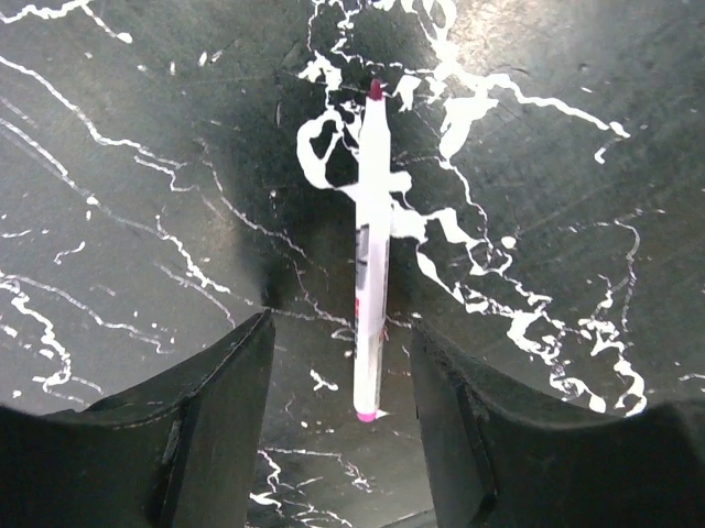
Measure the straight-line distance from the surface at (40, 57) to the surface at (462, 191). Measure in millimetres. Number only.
113

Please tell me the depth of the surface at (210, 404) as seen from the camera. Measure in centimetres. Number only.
8.1

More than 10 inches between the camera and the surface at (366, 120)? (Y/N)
N

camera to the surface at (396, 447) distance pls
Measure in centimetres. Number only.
21.0

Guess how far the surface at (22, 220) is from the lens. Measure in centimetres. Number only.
12.7

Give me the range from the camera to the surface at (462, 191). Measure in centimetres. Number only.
12.7

